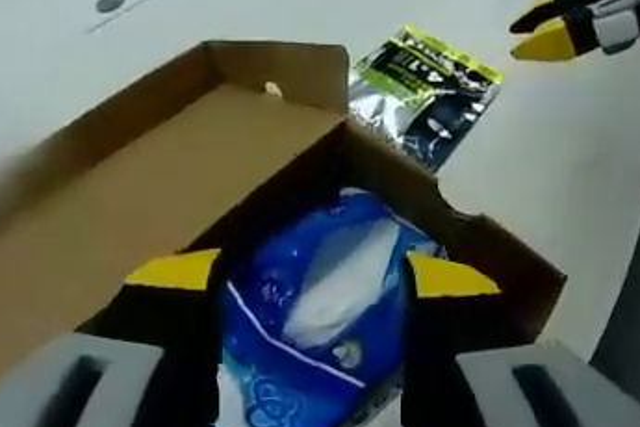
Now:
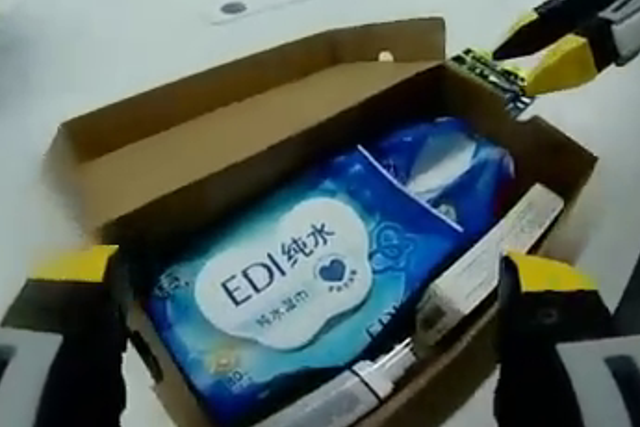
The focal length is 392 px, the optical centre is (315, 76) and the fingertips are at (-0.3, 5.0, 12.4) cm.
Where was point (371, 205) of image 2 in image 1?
[242, 353]
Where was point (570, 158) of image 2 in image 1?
[528, 269]
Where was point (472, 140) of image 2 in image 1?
[393, 222]
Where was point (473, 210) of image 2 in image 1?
[382, 352]
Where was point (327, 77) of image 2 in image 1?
[206, 110]
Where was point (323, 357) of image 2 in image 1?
out of view
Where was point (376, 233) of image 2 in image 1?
[253, 386]
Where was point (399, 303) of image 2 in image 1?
out of view
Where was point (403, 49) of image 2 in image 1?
[294, 83]
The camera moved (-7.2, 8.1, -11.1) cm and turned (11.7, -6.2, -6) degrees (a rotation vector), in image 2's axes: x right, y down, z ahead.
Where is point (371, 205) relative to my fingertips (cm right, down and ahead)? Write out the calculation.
In image 1: (242, 353)
Lens distortion: too large to triangulate
Estimated depth ≈ 24.0 cm
Right of the camera ≈ 3.6 cm
Down from the camera ≈ 8.3 cm
From the fingertips = (right, down, depth) − fingertips = (3.6, 8.3, 24.0) − (-0.3, 5.0, 12.4) = (3.9, 3.3, 11.6) cm
Would closing now pinch that exact spot? no
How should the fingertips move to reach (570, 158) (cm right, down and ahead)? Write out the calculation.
In image 1: (528, 269)
Lens distortion: too large to triangulate
Estimated depth ≈ 23.5 cm
Right of the camera ≈ 18.4 cm
Down from the camera ≈ 5.9 cm
From the fingertips = (right, down, depth) − fingertips = (18.4, 5.9, 23.5) − (-0.3, 5.0, 12.4) = (18.7, 0.9, 11.1) cm
Would closing now pinch that exact spot? no
